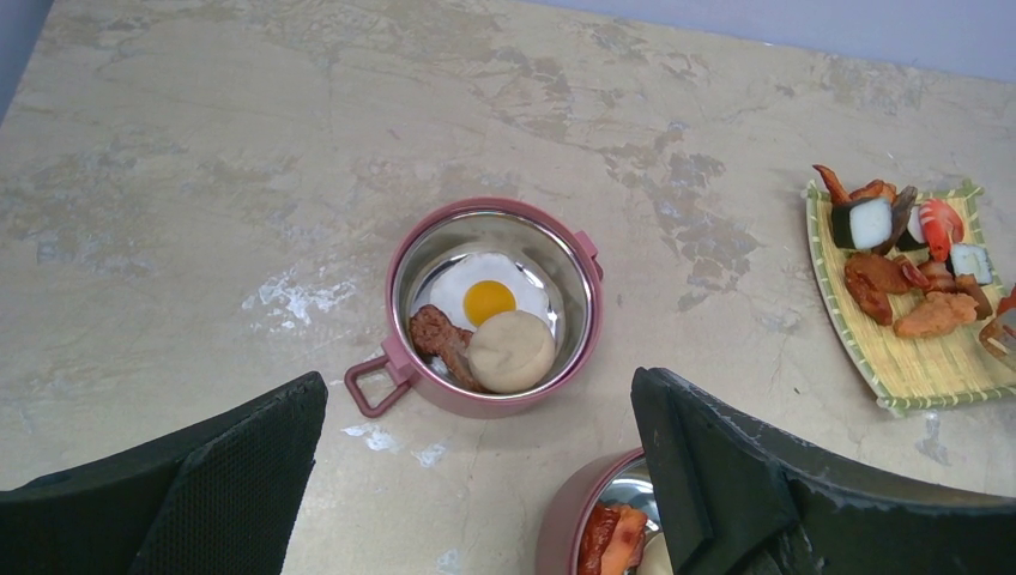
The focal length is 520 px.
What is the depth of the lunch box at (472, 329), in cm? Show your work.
Actual size: about 15.1 cm
Edge pixels: (472, 417), (474, 199)
Size in pixels = sqrt((474 - 472)^2 + (417 - 199)^2) = 218 px
Depth = focal length * actual size / size in pixels = 520 * 15.1 / 218 = 36.0 cm
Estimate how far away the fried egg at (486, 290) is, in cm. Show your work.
Actual size: about 8.4 cm
Edge pixels: (430, 295), (536, 286)
Size in pixels = sqrt((536 - 430)^2 + (295 - 286)^2) = 106 px
Depth = focal length * actual size / size in pixels = 520 * 8.4 / 106 = 41.2 cm
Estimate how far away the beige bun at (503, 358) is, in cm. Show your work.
Actual size: about 5.6 cm
Edge pixels: (480, 382), (541, 321)
Size in pixels = sqrt((541 - 480)^2 + (382 - 321)^2) = 86 px
Depth = focal length * actual size / size in pixels = 520 * 5.6 / 86 = 33.9 cm
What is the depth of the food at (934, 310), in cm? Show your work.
Actual size: about 3.9 cm
Edge pixels: (933, 292), (937, 335)
Size in pixels = sqrt((937 - 933)^2 + (335 - 292)^2) = 43 px
Depth = focal length * actual size / size in pixels = 520 * 3.9 / 43 = 47.2 cm
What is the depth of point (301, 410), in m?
0.126
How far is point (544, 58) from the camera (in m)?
0.514
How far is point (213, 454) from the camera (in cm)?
8.7
